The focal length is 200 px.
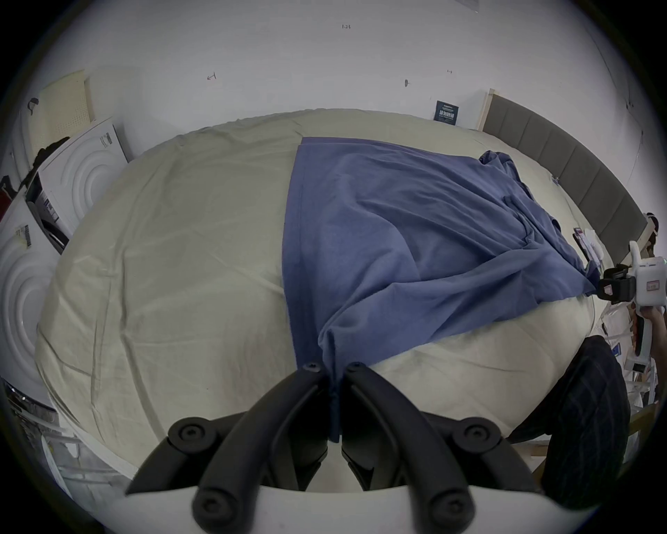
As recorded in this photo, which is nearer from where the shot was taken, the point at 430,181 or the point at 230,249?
the point at 230,249

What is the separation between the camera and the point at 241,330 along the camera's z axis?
0.15m

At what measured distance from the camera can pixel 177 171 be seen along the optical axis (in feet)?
1.10

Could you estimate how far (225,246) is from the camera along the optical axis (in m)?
0.20

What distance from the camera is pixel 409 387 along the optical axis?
0.13 meters

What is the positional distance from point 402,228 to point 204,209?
275mm

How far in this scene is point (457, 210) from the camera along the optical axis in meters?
0.24

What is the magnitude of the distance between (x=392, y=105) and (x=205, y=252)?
115.0 centimetres

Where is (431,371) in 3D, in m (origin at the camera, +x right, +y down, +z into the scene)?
(0.084, 0.088, 0.140)

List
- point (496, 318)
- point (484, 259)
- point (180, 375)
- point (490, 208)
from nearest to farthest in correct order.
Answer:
point (180, 375)
point (496, 318)
point (484, 259)
point (490, 208)

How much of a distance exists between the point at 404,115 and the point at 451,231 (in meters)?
0.91

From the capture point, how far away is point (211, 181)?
0.29 m

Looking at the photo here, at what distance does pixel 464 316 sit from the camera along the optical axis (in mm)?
166

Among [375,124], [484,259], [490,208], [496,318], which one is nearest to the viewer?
[496,318]

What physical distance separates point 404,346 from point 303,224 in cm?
16.4

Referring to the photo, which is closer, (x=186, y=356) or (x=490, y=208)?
(x=186, y=356)

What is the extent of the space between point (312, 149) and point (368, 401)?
15.51 inches

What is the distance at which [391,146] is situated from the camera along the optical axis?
0.37m

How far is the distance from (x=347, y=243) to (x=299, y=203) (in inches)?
3.72

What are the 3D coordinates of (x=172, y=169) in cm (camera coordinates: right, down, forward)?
(-40.9, -24.9, 34.8)

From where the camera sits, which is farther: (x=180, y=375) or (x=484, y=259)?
(x=484, y=259)

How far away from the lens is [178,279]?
0.581 ft

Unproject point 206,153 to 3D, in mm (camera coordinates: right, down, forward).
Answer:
(-329, -297, 385)
